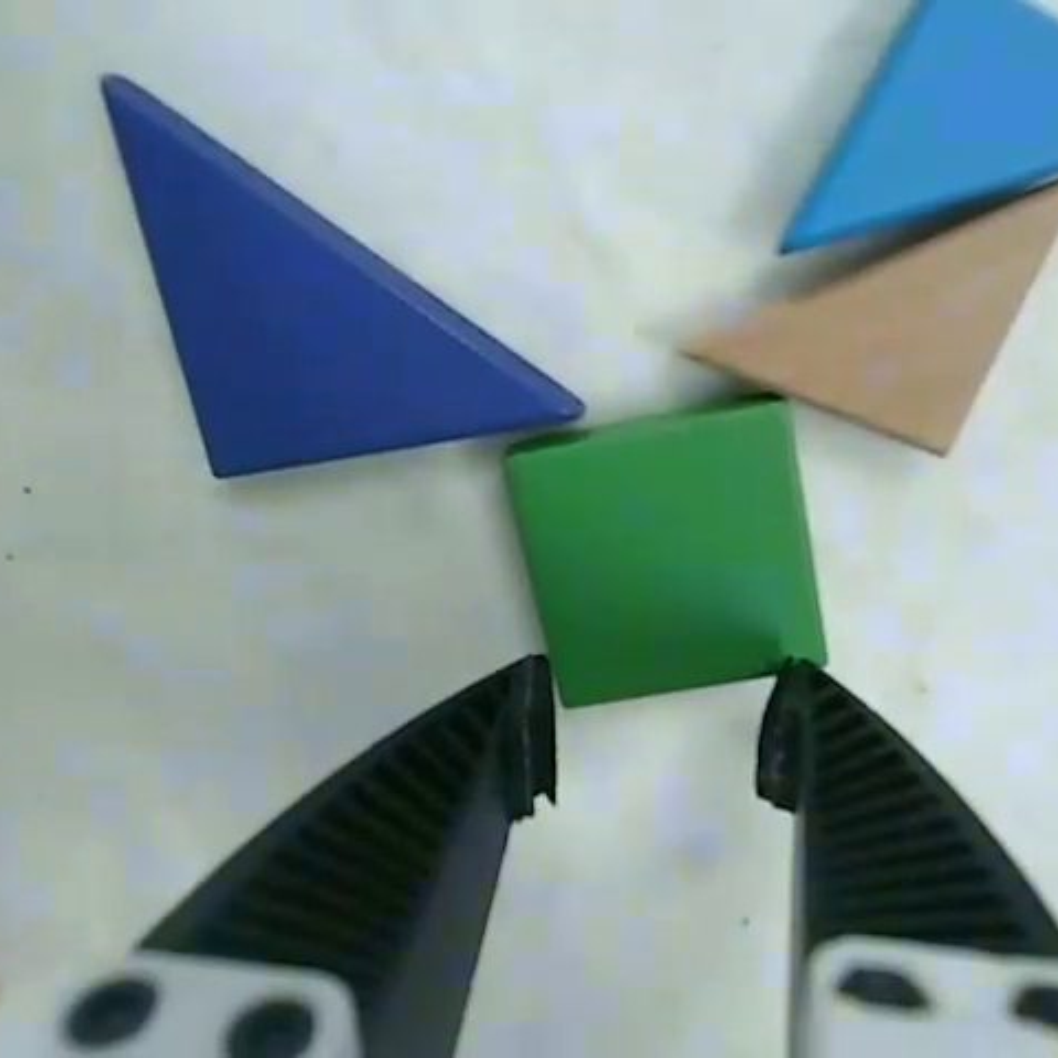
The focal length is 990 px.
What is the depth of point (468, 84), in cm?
11.6
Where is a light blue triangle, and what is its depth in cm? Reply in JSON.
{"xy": [981, 111], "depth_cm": 10.4}
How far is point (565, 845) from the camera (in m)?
0.147
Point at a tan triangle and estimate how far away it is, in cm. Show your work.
Position in the image: (907, 320)
Endpoints: (878, 259), (955, 439)
Span in the image = sqrt((955 - 878)^2 + (439 - 259)^2) = 196 px
Real span: about 2.3 cm
Distance = focal length * real span / span in the image = 990 * 2.3 / 196 = 11.6 cm
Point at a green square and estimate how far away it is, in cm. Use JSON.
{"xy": [660, 552], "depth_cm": 12.3}
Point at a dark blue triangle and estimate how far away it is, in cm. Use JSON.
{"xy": [300, 320], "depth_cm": 11.7}
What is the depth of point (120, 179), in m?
0.122
